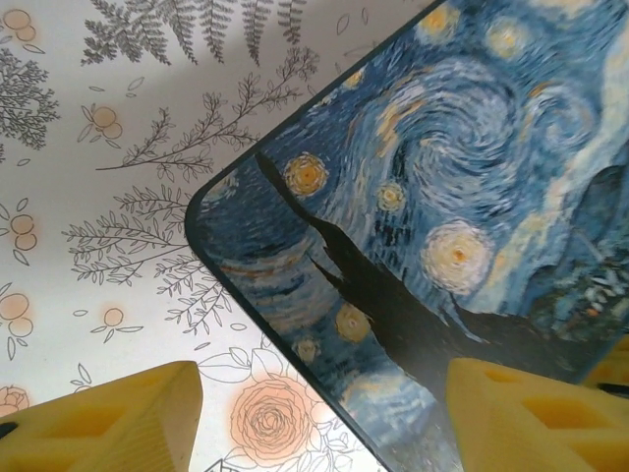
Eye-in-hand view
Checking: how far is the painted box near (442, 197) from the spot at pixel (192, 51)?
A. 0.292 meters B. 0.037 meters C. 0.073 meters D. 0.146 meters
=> D.
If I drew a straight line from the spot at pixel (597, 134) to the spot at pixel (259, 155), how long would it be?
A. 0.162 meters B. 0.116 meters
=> B.
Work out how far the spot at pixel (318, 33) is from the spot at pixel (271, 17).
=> 0.026 meters
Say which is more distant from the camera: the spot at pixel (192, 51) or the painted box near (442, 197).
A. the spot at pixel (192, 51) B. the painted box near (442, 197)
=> A.
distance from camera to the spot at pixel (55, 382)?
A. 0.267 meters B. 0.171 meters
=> B.
